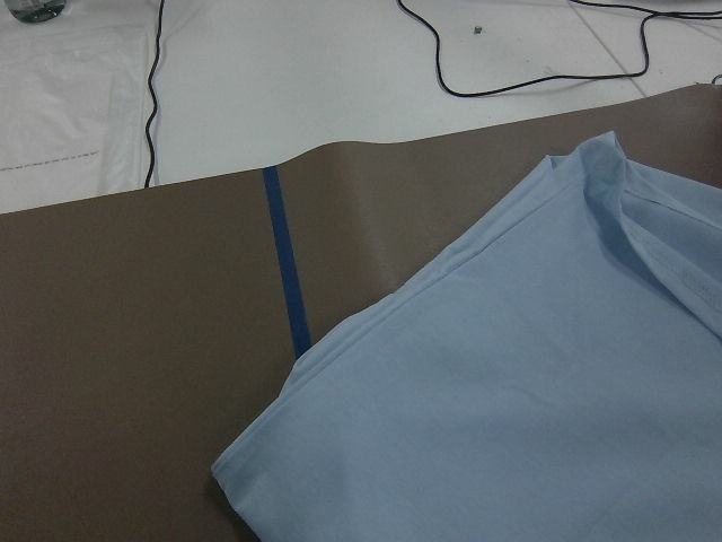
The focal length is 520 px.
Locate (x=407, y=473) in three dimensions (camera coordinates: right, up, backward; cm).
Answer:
(2.3, -9.9, -26.0)

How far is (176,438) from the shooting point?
272mm

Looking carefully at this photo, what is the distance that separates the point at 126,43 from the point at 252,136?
0.770 ft

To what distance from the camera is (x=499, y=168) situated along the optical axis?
371 mm

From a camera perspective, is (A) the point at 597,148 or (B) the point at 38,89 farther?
(B) the point at 38,89

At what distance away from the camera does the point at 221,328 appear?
30.6cm

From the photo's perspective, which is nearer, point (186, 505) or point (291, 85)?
point (186, 505)

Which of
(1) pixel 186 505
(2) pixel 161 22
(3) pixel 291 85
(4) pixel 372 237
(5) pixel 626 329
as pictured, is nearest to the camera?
(1) pixel 186 505

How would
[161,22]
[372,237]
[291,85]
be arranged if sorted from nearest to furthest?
[372,237] → [291,85] → [161,22]

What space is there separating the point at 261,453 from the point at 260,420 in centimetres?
1.6

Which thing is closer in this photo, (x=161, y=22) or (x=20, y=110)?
(x=20, y=110)

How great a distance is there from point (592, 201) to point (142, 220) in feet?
0.987

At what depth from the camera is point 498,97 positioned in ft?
1.883

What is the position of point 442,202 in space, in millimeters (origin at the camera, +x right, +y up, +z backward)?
(55, 48, -355)

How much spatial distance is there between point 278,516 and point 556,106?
499 mm

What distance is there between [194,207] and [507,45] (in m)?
0.452

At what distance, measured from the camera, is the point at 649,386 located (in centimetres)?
28.1

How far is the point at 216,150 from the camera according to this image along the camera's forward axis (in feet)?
1.752

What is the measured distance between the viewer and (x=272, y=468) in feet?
0.857

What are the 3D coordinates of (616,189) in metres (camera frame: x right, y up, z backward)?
(0.172, 0.057, -0.355)

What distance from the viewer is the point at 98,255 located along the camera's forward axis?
1.103 ft

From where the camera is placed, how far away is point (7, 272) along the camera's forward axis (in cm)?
33.0

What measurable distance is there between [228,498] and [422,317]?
14.0cm
